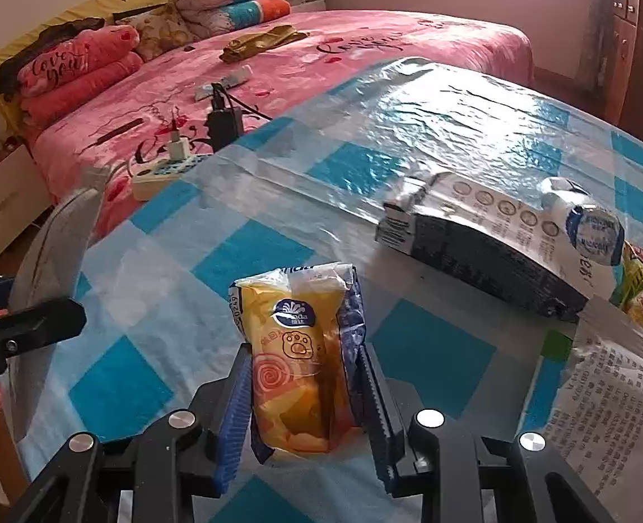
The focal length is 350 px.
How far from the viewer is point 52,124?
116.4 centimetres

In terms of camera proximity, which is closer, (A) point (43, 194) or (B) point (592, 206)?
(B) point (592, 206)

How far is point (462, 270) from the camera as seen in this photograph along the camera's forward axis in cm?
17.1

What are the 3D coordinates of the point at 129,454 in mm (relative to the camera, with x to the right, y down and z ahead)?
(-46, 47, 65)

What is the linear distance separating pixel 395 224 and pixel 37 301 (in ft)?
0.584

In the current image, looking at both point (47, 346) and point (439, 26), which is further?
point (439, 26)

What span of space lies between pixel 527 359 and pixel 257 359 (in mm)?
126

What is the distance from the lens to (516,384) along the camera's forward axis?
134mm

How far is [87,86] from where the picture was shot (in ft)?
3.946

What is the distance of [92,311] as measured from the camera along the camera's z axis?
18.9 centimetres

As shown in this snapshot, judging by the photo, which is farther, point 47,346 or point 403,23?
point 403,23

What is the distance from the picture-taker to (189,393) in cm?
15.0

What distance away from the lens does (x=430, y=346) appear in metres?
0.154

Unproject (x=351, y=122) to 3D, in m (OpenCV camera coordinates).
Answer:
(0.028, -0.128, 0.300)

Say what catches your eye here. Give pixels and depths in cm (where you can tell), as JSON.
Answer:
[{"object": "black-and-white packet", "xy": [475, 238], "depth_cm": 15.5}, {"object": "yellow tissue pack", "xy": [302, 362], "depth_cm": 11.0}, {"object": "white printed bag", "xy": [634, 428]}, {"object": "grey pouch", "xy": [51, 267], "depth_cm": 11.4}, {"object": "white bottle", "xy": [589, 227], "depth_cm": 12.7}]

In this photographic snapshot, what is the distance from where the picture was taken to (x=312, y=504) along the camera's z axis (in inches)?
4.47

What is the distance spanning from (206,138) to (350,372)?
0.588 metres

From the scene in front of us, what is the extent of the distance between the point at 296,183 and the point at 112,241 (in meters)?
0.149
